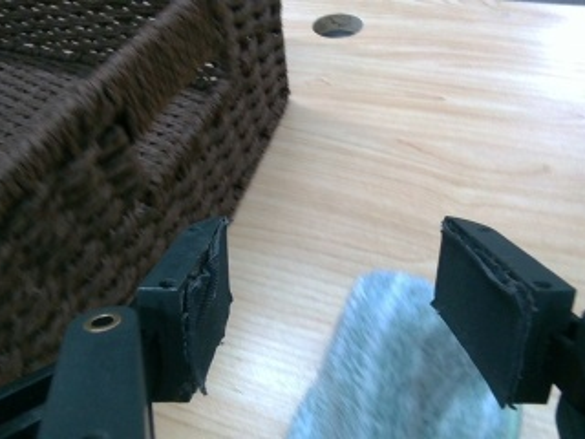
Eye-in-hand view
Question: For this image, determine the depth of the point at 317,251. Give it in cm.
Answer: roughly 23 cm

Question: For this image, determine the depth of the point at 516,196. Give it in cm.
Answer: roughly 24 cm

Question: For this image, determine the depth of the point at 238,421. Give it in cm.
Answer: roughly 18 cm

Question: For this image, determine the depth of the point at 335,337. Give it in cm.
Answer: roughly 14 cm

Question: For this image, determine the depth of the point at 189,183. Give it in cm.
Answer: roughly 20 cm

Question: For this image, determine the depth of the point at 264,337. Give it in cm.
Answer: roughly 20 cm

